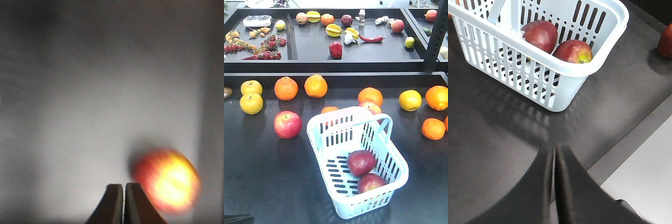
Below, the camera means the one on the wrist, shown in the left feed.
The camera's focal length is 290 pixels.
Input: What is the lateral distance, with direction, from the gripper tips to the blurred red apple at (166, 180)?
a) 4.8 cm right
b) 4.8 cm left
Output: a
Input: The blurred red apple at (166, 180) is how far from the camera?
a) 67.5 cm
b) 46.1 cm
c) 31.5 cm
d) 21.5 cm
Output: c
